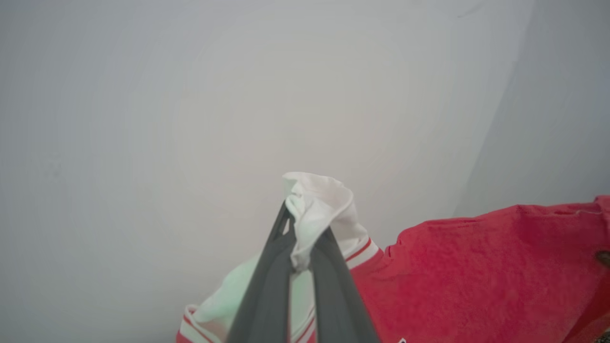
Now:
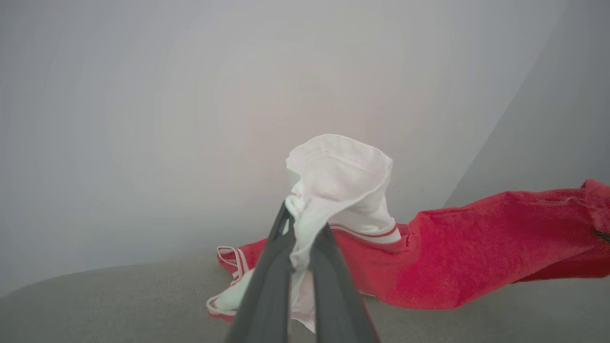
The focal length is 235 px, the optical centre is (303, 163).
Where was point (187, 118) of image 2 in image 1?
[170, 258]
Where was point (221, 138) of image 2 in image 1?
[196, 271]
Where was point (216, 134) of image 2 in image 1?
[192, 268]
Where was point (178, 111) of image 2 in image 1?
[164, 254]
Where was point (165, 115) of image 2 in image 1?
[152, 257]
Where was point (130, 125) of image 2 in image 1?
[121, 265]
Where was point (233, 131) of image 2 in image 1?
[207, 266]
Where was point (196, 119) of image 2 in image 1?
[177, 258]
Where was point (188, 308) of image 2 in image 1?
out of view
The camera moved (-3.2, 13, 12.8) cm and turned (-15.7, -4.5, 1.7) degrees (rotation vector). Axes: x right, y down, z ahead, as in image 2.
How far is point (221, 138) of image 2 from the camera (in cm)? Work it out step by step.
In image 1: (196, 271)
Lens distortion: small
Corrected for the turn = (196, 271) rotated by (15.7, 4.5, -1.7) degrees = (227, 201)
Disparity in y = 201 - 138 = 63 px
Pixels from centre = 201 - 163 = 38 px
Depth = (focal length · move down - pixels from centre · move ahead) / disparity = (235 · 13 - 38 · 12.8) / 63 = (3055 - 486.4) / 63 = 2568.6 / 63 = 40.8 cm
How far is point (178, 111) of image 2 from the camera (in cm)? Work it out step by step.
In image 1: (164, 254)
Lens distortion: small
Corrected for the turn = (164, 254) rotated by (15.7, 4.5, -1.7) degrees = (197, 187)
Disparity in y = 187 - 111 = 76 px
Pixels from centre = 187 - 163 = 24 px
Depth = (focal length · move down - pixels from centre · move ahead) / disparity = (235 · 13 - 24 · 12.8) / 76 = (3055 - 307.2) / 76 = 2747.8 / 76 = 36.2 cm
